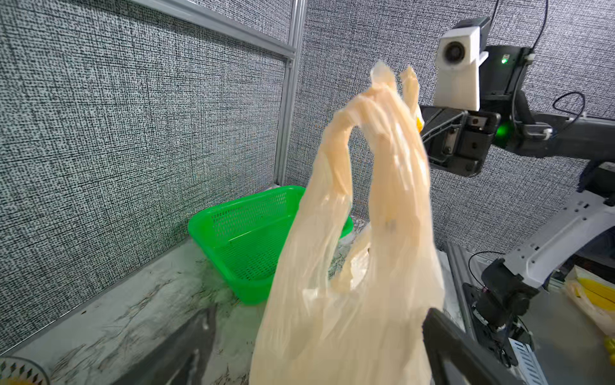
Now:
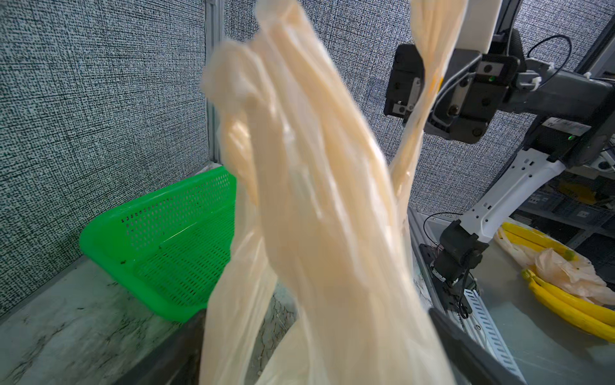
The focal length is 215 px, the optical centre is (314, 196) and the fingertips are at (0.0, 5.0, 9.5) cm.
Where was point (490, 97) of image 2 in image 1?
[477, 142]
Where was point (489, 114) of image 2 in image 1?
[480, 155]
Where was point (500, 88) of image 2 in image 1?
[484, 135]
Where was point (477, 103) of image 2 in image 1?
[469, 146]
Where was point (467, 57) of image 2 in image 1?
[453, 113]
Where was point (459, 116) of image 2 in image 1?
[453, 155]
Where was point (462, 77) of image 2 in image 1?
[446, 127]
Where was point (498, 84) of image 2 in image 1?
[484, 132]
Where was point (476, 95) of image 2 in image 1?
[467, 140]
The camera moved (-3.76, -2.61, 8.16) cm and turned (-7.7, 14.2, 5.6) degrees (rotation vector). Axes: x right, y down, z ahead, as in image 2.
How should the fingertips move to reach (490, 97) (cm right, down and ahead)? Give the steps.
Match in image 1: (477, 142)
Lens distortion: small
With the camera's turn undone = (477, 142) rotated by (7.7, -14.2, -5.6) degrees = (404, 108)
Parallax in x = 404 - 490 = -86 px
Pixels from centre = 404 - 314 = 90 px
Depth = (focal length * move right - pixels from centre * move ahead) / parallax = (215 * (-3.76) - 90 * 8.16) / (-86) = (-808.4 - 734.4) / (-86) = -1542.8 / (-86) = 17.9 cm
Right of the camera ≈ 14.7 cm
Down from the camera ≈ -7.7 cm
Offset = (right, down, depth) - fingertips = (14.7, -7.7, 17.9) - (0.0, 5.0, 9.5) = (14.7, -12.7, 8.4) cm
Between the fingers? no
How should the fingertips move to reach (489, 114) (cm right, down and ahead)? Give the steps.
Match in image 1: (480, 155)
Lens distortion: small
With the camera's turn undone = (480, 155) rotated by (7.7, -14.2, -5.6) degrees = (406, 120)
Parallax in x = 406 - 489 = -83 px
Pixels from centre = 406 - 314 = 92 px
Depth = (focal length * move right - pixels from centre * move ahead) / parallax = (215 * (-3.76) - 92 * 8.16) / (-83) = (-808.4 - 750.72) / (-83) = -1559.12 / (-83) = 18.8 cm
Right of the camera ≈ 15.4 cm
Down from the camera ≈ -6.7 cm
Offset = (right, down, depth) - fingertips = (15.4, -6.7, 18.8) - (0.0, 5.0, 9.5) = (15.4, -11.7, 9.3) cm
Between the fingers? no
